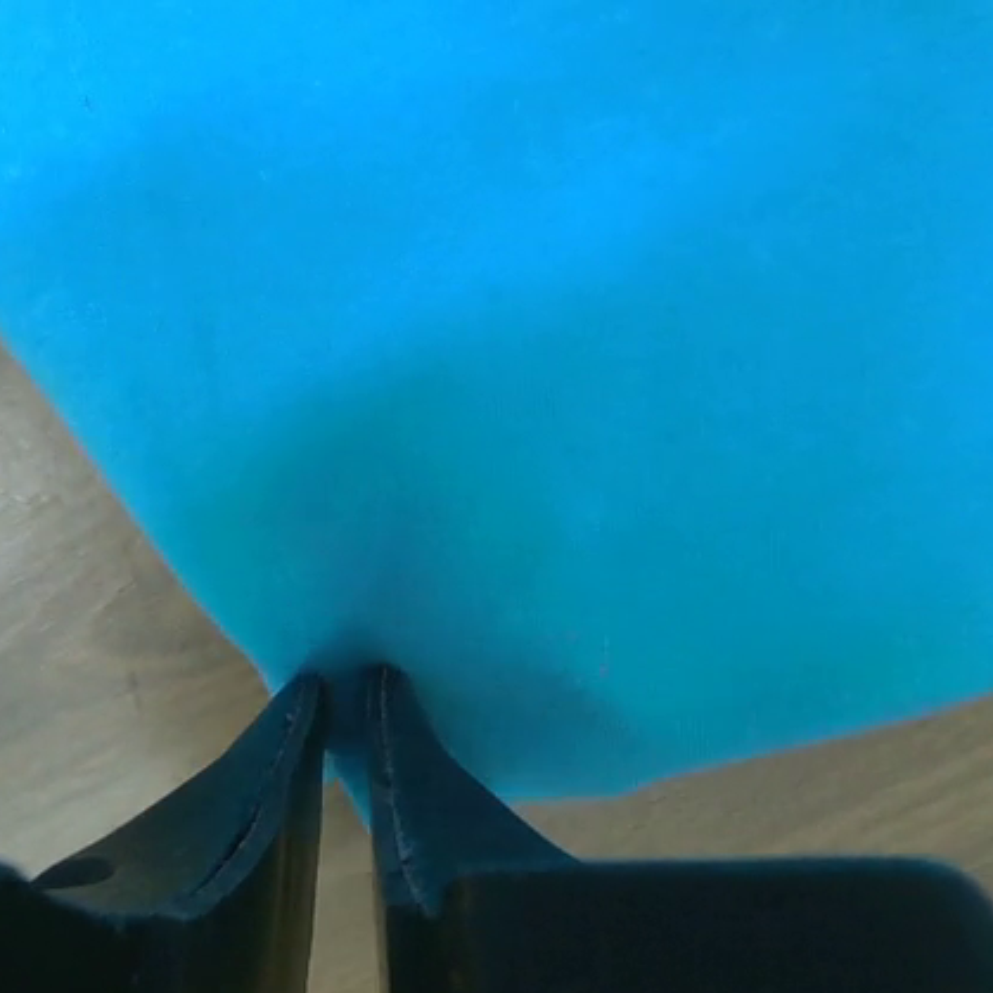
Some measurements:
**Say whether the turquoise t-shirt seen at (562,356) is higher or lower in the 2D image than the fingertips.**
higher

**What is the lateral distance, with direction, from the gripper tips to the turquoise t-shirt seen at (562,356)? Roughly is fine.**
32 millimeters to the right

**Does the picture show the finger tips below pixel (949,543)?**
yes

